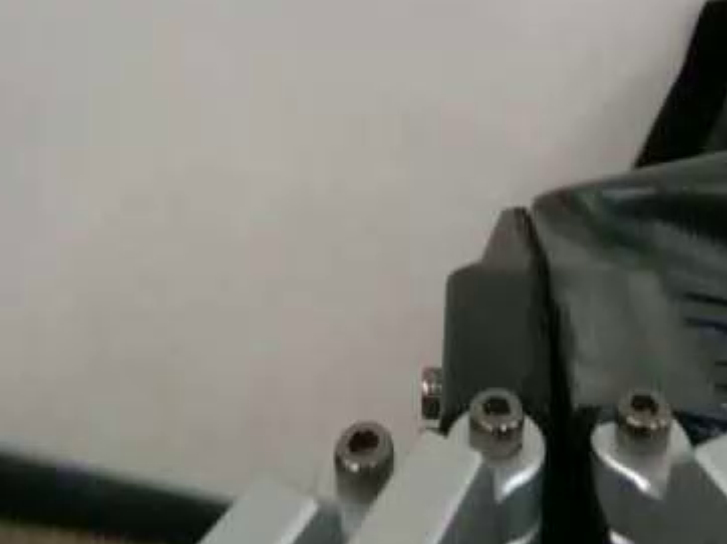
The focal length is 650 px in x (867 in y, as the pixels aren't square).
Prompt: Please identify which of the spot at (125, 99) and the spot at (89, 302) is nearest the camera. Reply in plain English.
Response: The spot at (125, 99).

Prompt: Please identify which of the spot at (635, 149) and the spot at (147, 536) is nearest the camera. Reply in plain English.
Response: The spot at (635, 149).

Prompt: Please give distance of the spot at (89, 302) from the spot at (635, 149). In cm, please. Reply in plain English.
Response: That's roughly 35.4 centimetres.

